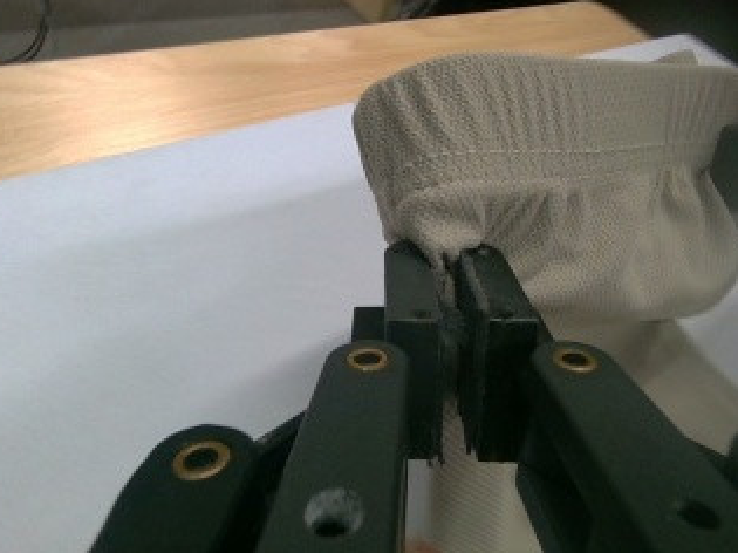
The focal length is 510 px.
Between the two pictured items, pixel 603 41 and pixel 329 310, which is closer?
pixel 329 310

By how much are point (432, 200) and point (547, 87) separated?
0.04 metres

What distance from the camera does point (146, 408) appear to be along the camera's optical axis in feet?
0.51

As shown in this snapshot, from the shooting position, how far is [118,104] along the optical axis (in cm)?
26.4

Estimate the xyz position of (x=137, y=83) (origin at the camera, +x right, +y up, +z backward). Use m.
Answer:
(-0.126, 0.105, -0.278)

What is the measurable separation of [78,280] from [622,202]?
0.565 feet

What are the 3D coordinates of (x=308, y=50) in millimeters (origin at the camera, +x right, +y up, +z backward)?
(-40, 151, -339)

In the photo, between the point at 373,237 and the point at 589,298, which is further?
the point at 373,237

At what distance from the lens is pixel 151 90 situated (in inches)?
10.93

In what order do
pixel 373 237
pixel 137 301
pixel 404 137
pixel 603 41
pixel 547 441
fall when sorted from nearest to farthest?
pixel 547 441
pixel 404 137
pixel 137 301
pixel 373 237
pixel 603 41

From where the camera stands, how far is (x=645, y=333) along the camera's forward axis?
218 millimetres

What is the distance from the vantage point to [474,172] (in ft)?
0.34

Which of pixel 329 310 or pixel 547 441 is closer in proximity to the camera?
pixel 547 441

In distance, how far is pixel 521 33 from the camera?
0.44 meters

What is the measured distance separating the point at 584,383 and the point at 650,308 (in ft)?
0.28

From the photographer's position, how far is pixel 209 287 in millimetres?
185

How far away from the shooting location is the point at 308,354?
6.92 inches

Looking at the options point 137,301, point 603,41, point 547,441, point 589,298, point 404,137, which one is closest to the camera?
point 547,441

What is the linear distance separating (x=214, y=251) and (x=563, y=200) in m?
0.13

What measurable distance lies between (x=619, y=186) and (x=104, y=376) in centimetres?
15.8

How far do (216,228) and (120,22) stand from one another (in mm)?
1593

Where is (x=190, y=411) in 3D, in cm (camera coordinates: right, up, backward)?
(-5.4, -4.1, -15.6)

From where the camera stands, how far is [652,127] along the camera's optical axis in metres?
0.12
